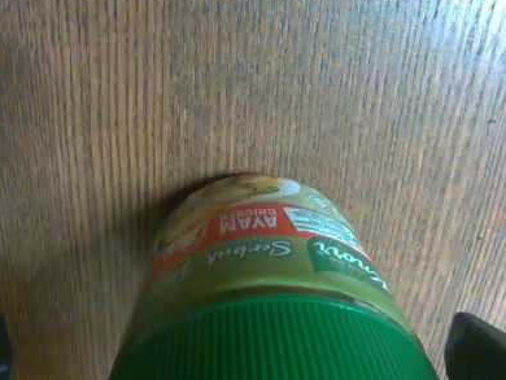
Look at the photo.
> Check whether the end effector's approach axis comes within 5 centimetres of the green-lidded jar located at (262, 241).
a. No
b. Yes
b
